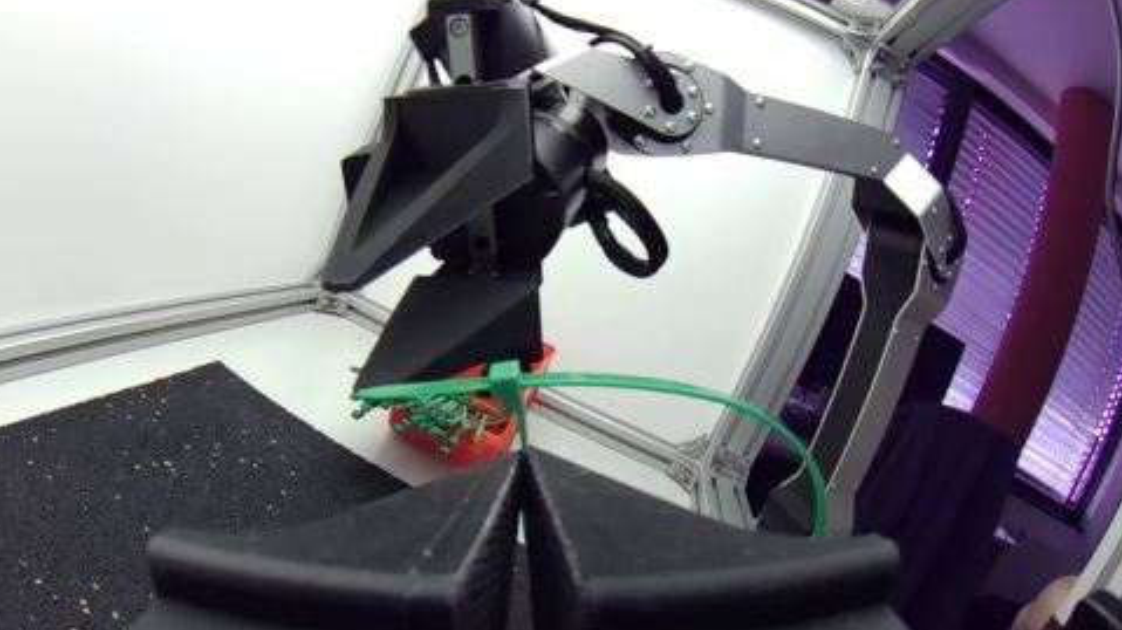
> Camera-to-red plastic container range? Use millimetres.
Somewhere near 539 mm.
